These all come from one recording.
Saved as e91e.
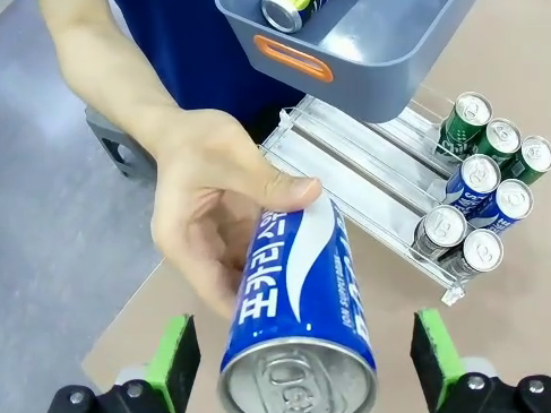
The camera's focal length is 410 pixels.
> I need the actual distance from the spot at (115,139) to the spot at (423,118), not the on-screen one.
1058 mm
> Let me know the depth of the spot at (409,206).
586 mm
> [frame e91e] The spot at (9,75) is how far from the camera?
1971 mm
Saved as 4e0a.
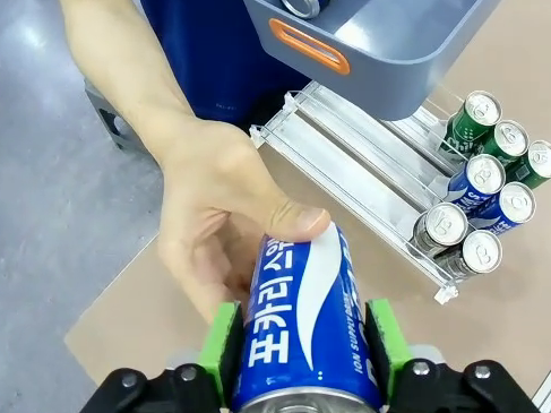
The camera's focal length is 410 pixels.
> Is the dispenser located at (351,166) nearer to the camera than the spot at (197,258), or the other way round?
The spot at (197,258)
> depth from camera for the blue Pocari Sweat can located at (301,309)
131 mm
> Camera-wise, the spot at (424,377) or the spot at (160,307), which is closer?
The spot at (424,377)
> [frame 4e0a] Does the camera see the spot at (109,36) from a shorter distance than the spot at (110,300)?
Yes
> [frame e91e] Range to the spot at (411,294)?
551 mm
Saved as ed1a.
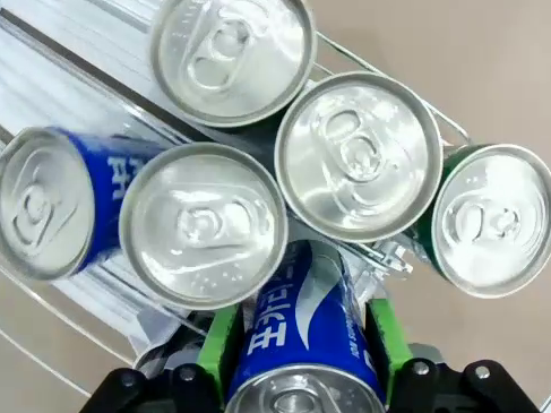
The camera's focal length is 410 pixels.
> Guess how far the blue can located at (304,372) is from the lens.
100 mm
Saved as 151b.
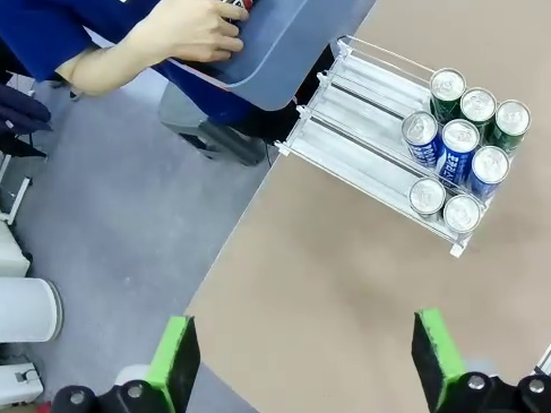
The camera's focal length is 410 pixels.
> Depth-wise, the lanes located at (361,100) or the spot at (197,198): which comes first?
The lanes located at (361,100)
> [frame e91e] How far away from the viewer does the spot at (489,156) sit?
450 mm
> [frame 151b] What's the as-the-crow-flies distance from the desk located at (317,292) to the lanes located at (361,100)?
356 mm
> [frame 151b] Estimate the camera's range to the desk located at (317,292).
704 mm
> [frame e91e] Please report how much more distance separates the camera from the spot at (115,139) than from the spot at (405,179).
726 mm
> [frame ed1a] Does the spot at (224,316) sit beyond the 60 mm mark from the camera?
Yes
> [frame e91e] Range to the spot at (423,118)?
627 mm
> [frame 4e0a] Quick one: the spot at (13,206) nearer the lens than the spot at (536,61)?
No
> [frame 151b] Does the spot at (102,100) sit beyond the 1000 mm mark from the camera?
Yes
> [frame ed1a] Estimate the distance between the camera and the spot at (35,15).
243 mm
